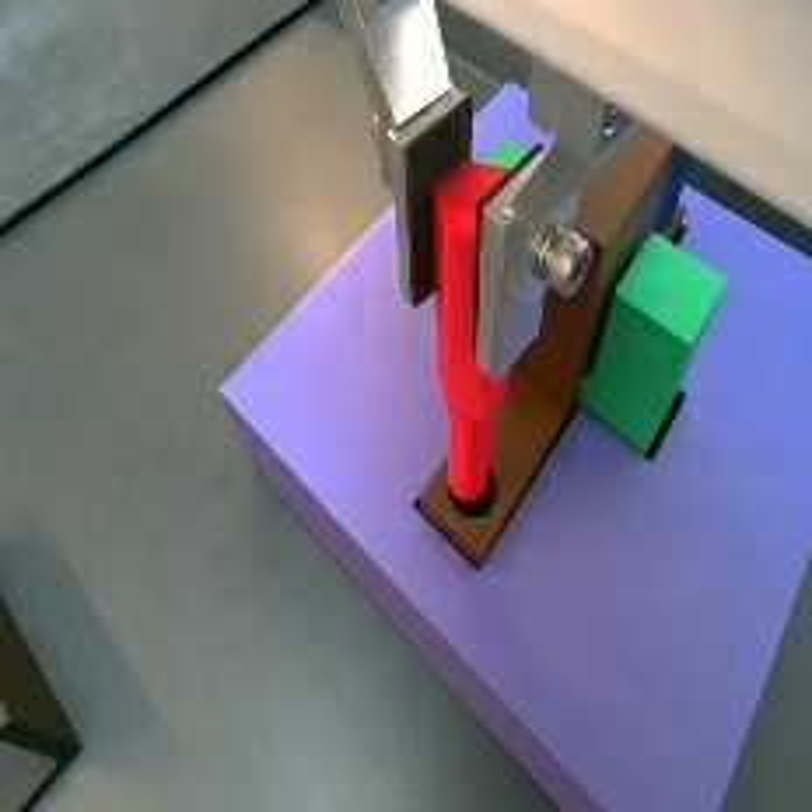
To fit around the green block at (659, 309), the fingers should spread 3 centimetres.
From the look of it, the green block at (659, 309) is 19 centimetres from the camera.
